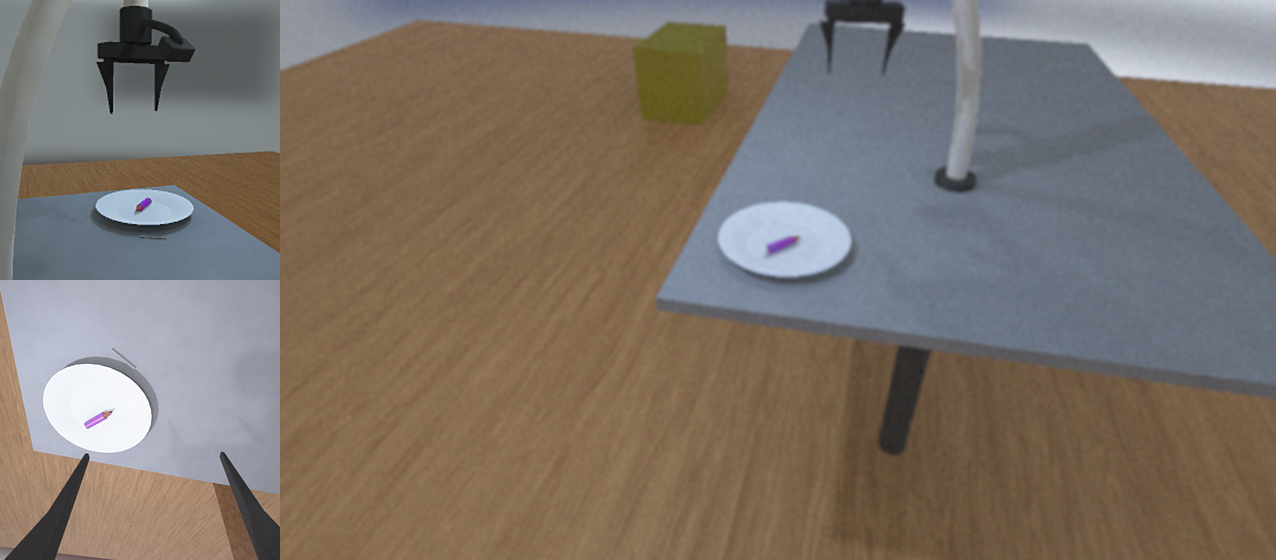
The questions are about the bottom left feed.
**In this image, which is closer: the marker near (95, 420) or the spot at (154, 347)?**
That would be the spot at (154, 347).

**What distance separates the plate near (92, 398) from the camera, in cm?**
41.7 cm, roughly.

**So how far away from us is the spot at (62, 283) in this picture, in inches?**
Depth: 11.7 in.

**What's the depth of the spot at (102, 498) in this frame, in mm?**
Looks like 2474 mm.

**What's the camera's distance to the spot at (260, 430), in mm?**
Estimated at 438 mm.

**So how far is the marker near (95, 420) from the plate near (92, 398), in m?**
Approximately 0.051 m.

